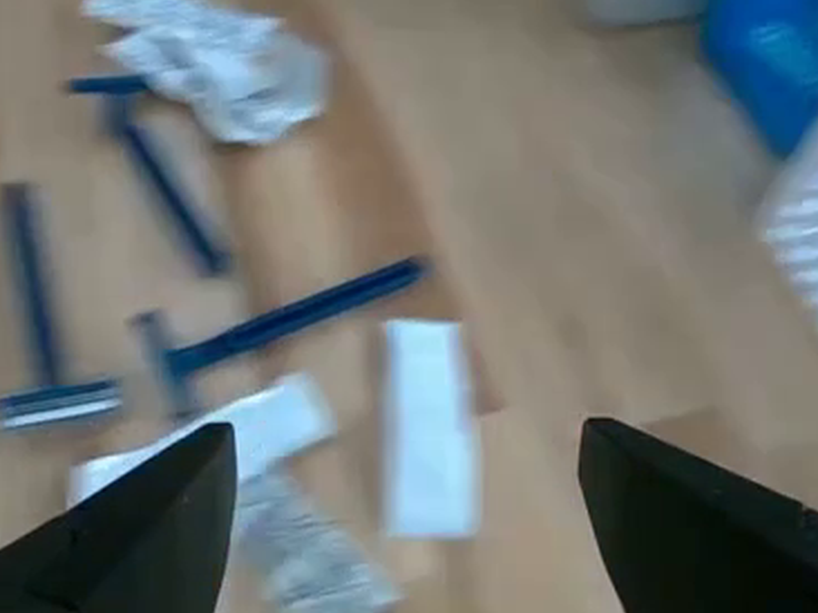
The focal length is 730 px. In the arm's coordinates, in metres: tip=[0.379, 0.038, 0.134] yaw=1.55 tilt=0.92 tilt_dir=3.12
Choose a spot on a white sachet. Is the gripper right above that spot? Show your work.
White sachet: pixel (425, 457)
Going straight down, the gripper lands at: (382, 610)
Gap right in the image: about 0.016 m
Gap up in the image: about 0.053 m
Image right, in the arm's axes = (cos(yaw), sin(yaw)) = (cos(1.55), sin(1.55)) = (0.021, 1.000)
Image up, in the arm's axes = (-sin(yaw), cos(yaw)) = (-1.000, 0.021)
Move = gap right * image right + gap up * image up = 0.016 * (0.021, 1.000) + 0.053 * (-1.000, 0.021) = (-0.053, 0.017) m
New position = tip + move = (0.379, 0.038) + (-0.053, 0.017) = (0.326, 0.055) m
Length of the move = sqrt((-0.053)^2 + 0.017^2) = 0.056 m
Lined up (within 0.02 m)? 0.056 >= 0.02, so no
